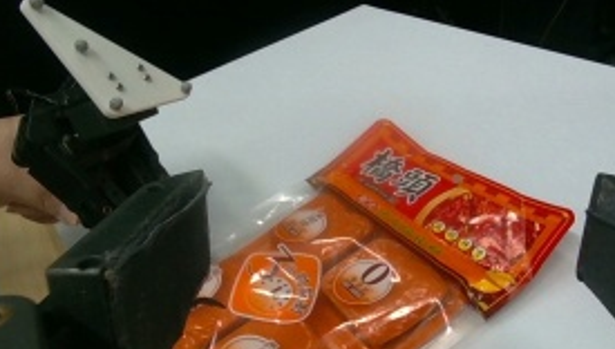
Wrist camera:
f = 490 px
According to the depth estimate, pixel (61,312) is 2.6 in from the camera.
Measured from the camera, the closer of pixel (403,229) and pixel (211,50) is pixel (403,229).
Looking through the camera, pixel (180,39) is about 48.9 in away.
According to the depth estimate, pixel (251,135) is 19.3 in from the camera.
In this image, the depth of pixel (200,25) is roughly 49.5 in.
